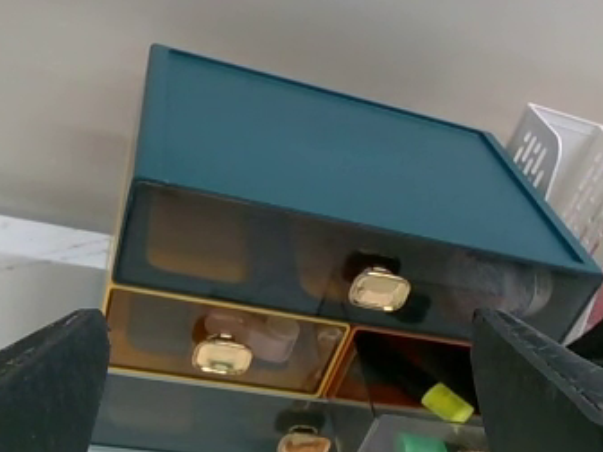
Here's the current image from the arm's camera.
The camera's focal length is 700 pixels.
**Question:** the depth at the gold drawer knob at (225,357), in metres? Round it.
**Answer:** 0.47 m

**Question:** How far away is the teal drawer box at (284,196) from the hand's fingertips, in metres? Round it.
**Answer:** 0.29 m

**Question:** For alignment with the gold drawer knob at (225,357), is a left correction of the hand required? Return a boolean.
**Answer:** True

